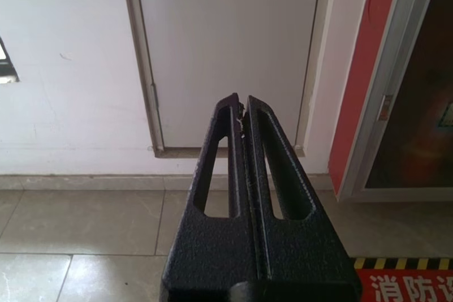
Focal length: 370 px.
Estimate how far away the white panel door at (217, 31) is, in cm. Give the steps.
True size ≈ 49.8 cm
Edges: (145, 31), (311, 31)
Size in the image = 311 − 145 = 166 px
Distance from the camera = focal length × true size / size in the image = 370 × 49.8 / 166 = 111.0 cm
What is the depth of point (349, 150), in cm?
114.5
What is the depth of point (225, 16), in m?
1.075
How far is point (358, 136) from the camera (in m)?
1.076
